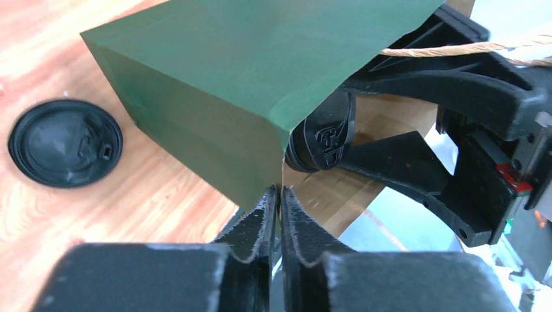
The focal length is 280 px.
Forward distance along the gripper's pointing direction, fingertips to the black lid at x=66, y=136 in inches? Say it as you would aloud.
Five inches
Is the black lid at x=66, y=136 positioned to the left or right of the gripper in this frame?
Left
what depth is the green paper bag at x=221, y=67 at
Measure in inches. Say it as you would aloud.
Six inches
